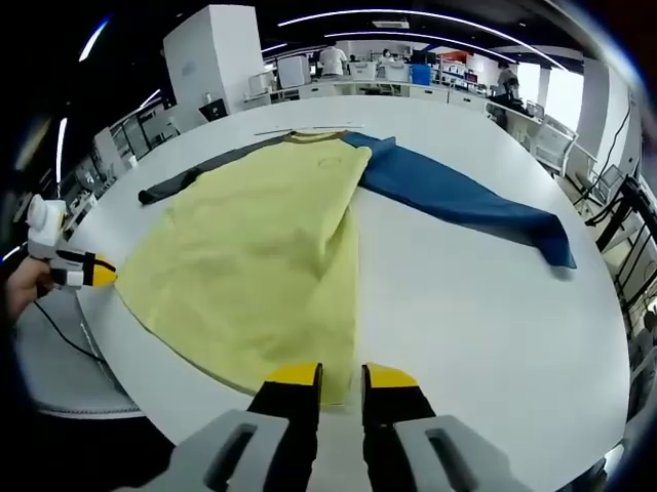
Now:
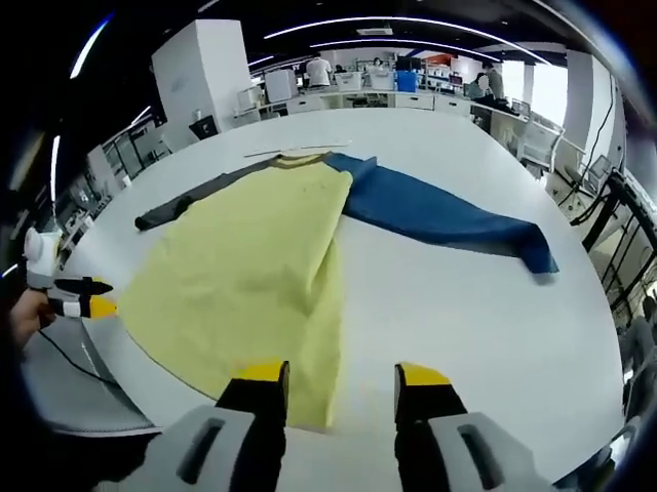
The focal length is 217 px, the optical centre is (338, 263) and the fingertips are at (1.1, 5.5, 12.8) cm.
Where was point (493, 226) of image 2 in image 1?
[512, 211]
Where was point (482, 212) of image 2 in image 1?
[500, 199]
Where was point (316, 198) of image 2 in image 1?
[332, 170]
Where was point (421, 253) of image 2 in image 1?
[438, 231]
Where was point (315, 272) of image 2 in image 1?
[330, 235]
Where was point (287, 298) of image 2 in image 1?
[298, 262]
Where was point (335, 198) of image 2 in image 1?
[351, 170]
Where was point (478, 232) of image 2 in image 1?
[498, 215]
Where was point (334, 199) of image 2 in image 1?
[350, 171]
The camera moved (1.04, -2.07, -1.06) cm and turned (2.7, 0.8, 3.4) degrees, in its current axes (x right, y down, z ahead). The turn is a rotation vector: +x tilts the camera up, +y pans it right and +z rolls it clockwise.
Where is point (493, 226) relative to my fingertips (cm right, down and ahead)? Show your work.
Same point in image 1: (512, 211)
Lens distortion: too large to triangulate
Estimated depth ≈ 19.8 cm
Right of the camera ≈ 17.7 cm
Down from the camera ≈ -4.3 cm
From the fingertips = (right, down, depth) - fingertips = (17.7, -4.3, 19.8) - (1.1, 5.5, 12.8) = (16.6, -9.8, 7.0) cm
Would the fingertips close on that exact spot? no
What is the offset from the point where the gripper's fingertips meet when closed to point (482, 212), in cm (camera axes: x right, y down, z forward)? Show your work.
Same point in image 1: (500, 199)
Lens distortion: too large to triangulate
Estimated depth ≈ 23.1 cm
Right of the camera ≈ 18.9 cm
Down from the camera ≈ -6.7 cm
From the fingertips = (right, down, depth) - fingertips = (18.9, -6.7, 23.1) - (1.1, 5.5, 12.8) = (17.8, -12.2, 10.3) cm
Would the fingertips close on that exact spot? no
